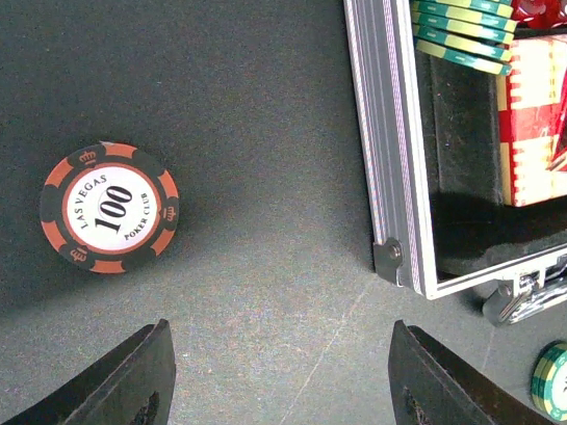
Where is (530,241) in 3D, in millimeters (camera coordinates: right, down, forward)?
(90, 11, 149)

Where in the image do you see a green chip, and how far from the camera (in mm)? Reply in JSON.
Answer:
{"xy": [561, 380], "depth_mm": 215}

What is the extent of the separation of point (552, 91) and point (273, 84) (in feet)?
0.376

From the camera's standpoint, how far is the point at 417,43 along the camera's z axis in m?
0.135

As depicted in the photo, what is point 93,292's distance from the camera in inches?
5.10

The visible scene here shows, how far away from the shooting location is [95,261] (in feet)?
0.402

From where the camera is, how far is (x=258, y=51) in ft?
0.465

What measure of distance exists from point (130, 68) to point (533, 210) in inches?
6.51

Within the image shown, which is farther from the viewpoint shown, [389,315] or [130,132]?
[389,315]

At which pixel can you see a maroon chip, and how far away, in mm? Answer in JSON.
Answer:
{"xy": [108, 208], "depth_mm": 123}

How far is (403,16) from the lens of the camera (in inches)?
4.94

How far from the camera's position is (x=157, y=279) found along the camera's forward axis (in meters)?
0.137

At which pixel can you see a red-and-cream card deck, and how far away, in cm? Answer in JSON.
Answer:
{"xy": [538, 127], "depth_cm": 16.3}

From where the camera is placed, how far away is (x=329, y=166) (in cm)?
15.7

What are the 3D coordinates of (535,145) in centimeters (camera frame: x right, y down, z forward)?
(10.2, -2.7, 16.4)

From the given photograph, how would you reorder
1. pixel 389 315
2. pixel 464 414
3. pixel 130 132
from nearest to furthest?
1. pixel 464 414
2. pixel 130 132
3. pixel 389 315

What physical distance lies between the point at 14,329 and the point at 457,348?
181mm

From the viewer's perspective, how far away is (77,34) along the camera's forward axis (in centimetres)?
12.0

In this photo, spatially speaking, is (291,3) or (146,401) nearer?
(146,401)

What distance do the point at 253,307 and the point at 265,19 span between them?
0.340ft
